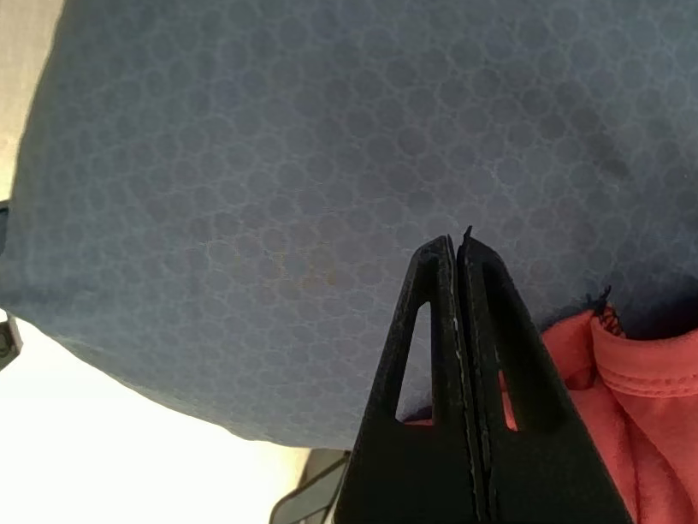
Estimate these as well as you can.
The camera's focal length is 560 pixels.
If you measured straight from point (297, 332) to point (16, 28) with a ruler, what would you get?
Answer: Roughly 593 millimetres.
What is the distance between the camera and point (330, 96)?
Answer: Roughly 124 millimetres.
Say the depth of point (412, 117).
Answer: Roughly 122 millimetres.
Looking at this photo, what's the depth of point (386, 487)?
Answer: Roughly 69 millimetres.
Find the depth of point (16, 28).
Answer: Roughly 590 millimetres.
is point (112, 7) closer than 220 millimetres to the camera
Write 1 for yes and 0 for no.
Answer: 1
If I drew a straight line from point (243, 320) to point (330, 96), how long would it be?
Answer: Roughly 65 millimetres.
